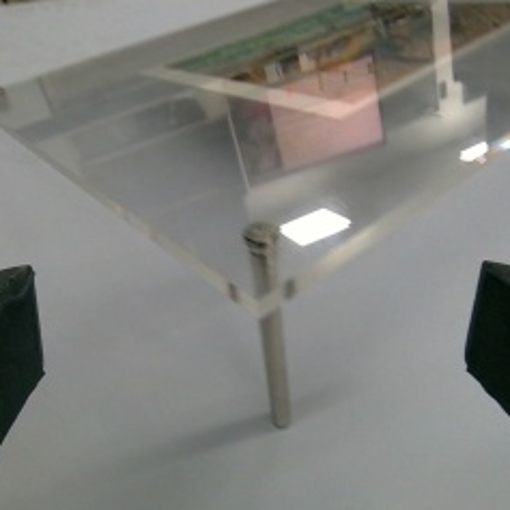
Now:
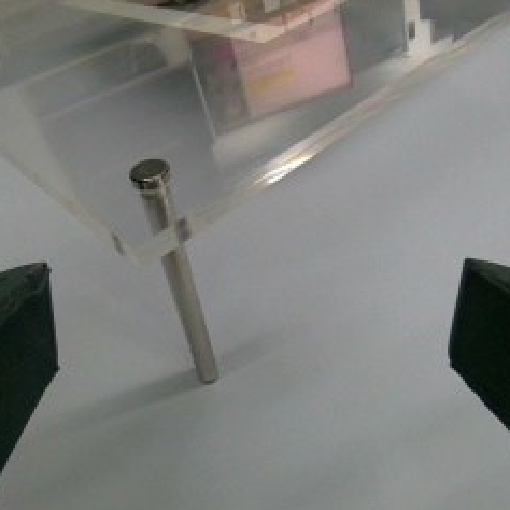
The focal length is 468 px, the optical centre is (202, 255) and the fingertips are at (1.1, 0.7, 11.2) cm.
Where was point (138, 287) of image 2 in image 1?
[215, 332]
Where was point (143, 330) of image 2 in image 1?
[220, 373]
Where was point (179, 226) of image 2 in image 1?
[287, 283]
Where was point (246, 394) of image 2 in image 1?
[318, 441]
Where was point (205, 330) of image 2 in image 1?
[285, 378]
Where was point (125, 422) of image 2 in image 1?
[204, 461]
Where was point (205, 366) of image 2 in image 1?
[280, 412]
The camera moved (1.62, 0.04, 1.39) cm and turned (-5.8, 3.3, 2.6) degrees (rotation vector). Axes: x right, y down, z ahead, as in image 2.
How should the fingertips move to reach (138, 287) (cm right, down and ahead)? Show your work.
In image 1: (215, 332)
Lens distortion: small
With the camera's turn undone = (215, 332) rotated by (5.8, -3.3, -2.6) degrees = (190, 284)
Disparity in x = 190 - 138 = 52 px
Pixels from centre = 190 - 202 = -12 px
Depth = (focal length * move right - pixels from centre * move ahead) / disparity = (468 * 1.62 - (-12) * 1.39) / 52 = (758.16 - (-16.68)) / 52 = 774.84 / 52 = 14.9 cm
Right of the camera = (x - centre x) * depth / focal length = (138 - 202) * 14.9 / 468 = -2.0 cm
Down from the camera = (y - centre y) * depth / focal length = (287 - 255) * 14.9 / 468 = 1.0 cm
From the fingertips = (right, down, depth) - fingertips = (-2.0, 1.0, 14.9) - (1.1, 0.7, 11.2) = (-3.1, 0.3, 3.7) cm
Would the fingertips close on that exact spot? no
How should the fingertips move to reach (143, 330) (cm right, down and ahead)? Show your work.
In image 1: (220, 373)
Lens distortion: small
With the camera's turn undone = (220, 373) rotated by (5.8, -3.3, -2.6) degrees = (197, 323)
Disparity in x = 197 - 143 = 54 px
Pixels from centre = 197 - 202 = -5 px
Depth = (focal length * move right - pixels from centre * move ahead) / disparity = (468 * 1.62 - (-5) * 1.39) / 54 = (758.16 - (-6.95)) / 54 = 765.11 / 54 = 14.2 cm
Right of the camera = (x - centre x) * depth / focal length = (143 - 202) * 14.2 / 468 = -1.8 cm
Down from the camera = (y - centre y) * depth / focal length = (330 - 255) * 14.2 / 468 = 2.3 cm
From the fingertips = (right, down, depth) - fingertips = (-1.8, 2.3, 14.2) - (1.1, 0.7, 11.2) = (-2.9, 1.6, 3.0) cm
Would the fingertips close on that exact spot? no
